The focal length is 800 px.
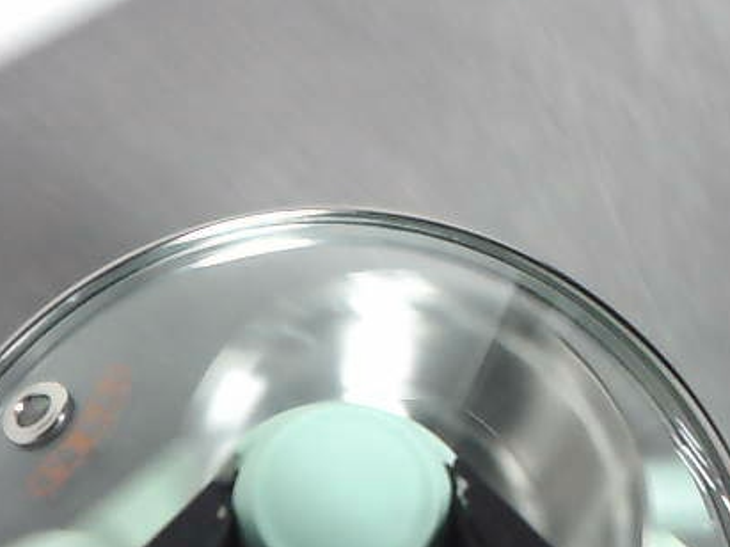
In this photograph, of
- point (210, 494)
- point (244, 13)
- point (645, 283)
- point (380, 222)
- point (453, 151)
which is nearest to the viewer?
point (210, 494)

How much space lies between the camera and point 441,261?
0.18 metres

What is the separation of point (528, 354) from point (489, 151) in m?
0.36

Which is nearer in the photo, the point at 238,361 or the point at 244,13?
the point at 238,361

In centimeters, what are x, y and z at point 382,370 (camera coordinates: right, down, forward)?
(0.4, 2.1, 17.5)

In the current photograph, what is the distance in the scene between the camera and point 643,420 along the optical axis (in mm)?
163

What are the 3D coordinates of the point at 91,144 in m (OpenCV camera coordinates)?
(-0.170, -0.080, 0.500)

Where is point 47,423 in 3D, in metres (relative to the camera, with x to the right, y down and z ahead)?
(-0.061, 0.029, 0.152)

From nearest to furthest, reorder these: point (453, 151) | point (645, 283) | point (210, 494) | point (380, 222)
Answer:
point (210, 494)
point (380, 222)
point (645, 283)
point (453, 151)

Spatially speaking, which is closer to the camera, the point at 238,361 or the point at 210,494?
the point at 210,494

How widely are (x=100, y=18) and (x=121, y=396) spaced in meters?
0.46

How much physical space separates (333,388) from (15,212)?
0.36 m

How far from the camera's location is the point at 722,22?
596 millimetres

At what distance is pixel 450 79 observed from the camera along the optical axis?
550 mm

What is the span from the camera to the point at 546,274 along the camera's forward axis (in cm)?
17.7

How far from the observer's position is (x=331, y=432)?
4.38 inches

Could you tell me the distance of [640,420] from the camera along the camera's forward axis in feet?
0.54

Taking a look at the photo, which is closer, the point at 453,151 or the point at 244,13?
the point at 453,151

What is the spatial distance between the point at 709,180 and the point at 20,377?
469 millimetres

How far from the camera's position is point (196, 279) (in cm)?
17.5

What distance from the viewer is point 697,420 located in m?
0.16

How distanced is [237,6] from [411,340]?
0.45 m

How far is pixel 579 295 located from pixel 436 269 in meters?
0.03
